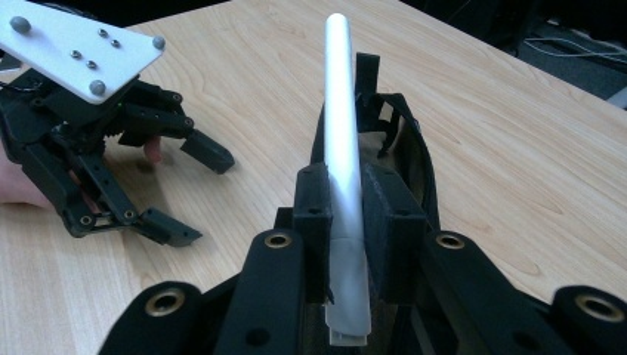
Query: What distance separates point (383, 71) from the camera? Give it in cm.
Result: I'd estimate 38.1 centimetres.
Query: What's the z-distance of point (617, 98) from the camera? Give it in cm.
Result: Around 131.7 centimetres.
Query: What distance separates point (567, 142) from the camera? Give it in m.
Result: Roughly 0.310 metres.
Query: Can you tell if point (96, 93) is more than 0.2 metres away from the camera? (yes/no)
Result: No.
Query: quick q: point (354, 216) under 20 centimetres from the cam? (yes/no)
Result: Yes.
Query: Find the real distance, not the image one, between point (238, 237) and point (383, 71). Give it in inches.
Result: roughly 10.3 inches
